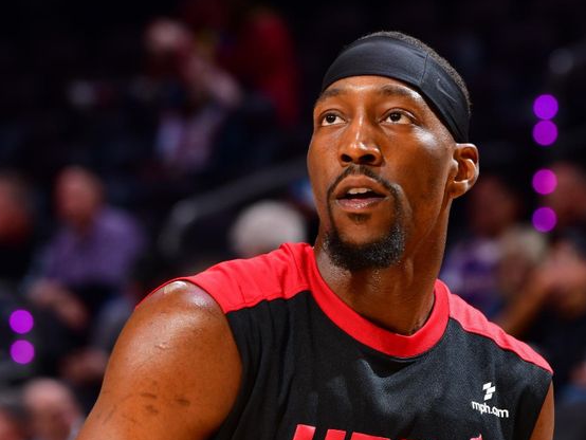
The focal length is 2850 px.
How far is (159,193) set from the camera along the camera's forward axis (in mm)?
18527

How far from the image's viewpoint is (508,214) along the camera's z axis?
51.4 ft

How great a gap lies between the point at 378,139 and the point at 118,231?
12552 mm

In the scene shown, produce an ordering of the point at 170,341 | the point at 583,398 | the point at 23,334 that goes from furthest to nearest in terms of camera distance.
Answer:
the point at 23,334 → the point at 583,398 → the point at 170,341

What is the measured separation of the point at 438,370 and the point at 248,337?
0.57 meters

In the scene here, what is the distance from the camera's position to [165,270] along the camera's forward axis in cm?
1380

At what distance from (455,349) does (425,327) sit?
10 centimetres

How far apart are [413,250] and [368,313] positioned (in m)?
0.14

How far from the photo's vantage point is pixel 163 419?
4.45 metres

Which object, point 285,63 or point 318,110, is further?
point 285,63

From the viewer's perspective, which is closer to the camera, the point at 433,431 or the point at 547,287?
the point at 433,431

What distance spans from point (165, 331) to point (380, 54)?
753 mm

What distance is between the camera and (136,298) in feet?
46.0

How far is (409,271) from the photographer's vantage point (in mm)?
5170

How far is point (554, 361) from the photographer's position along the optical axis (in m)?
13.9

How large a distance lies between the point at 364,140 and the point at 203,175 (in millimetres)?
13676

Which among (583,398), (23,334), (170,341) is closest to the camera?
(170,341)

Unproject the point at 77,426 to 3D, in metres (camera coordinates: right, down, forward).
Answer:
(-1.08, 1.04, 14.36)

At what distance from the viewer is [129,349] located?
14.8ft

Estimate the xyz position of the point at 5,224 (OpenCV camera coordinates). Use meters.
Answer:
(-1.80, 0.03, 17.86)

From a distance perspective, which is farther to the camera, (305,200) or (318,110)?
(305,200)

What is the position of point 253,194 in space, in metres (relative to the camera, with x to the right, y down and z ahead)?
(-0.24, -0.16, 17.21)

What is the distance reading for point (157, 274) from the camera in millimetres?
13771
